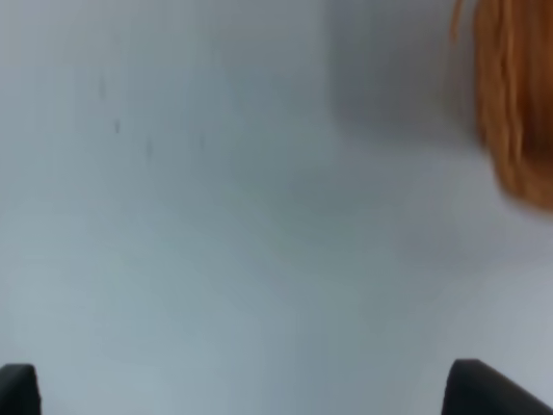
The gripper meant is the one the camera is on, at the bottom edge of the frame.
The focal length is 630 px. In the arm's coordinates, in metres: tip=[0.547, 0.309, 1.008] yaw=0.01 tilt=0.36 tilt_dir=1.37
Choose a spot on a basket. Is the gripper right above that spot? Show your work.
Basket: at (511, 104)
Going straight down, the gripper lands at: (194, 278)
Gap right in the picture ~ 0.189 m
Gap up in the picture ~ 0.105 m
Picture right, in the arm's axes = (cos(yaw), sin(yaw)) = (cos(0.01), sin(0.01)) = (1.000, 0.010)
Picture up, in the arm's axes = (-sin(yaw), cos(yaw)) = (-0.010, 1.000)
Move = gap right * picture right + gap up * picture up = 0.189 * (1.000, 0.010) + 0.105 * (-0.010, 1.000) = (0.188, 0.107) m
New position = tip + move = (0.547, 0.309) + (0.188, 0.107) = (0.735, 0.416) m
Length of the move = sqrt(0.188**2 + 0.107**2) = 0.216 m
Lined up (within 0.02 m)? 0.216 >= 0.02, so no
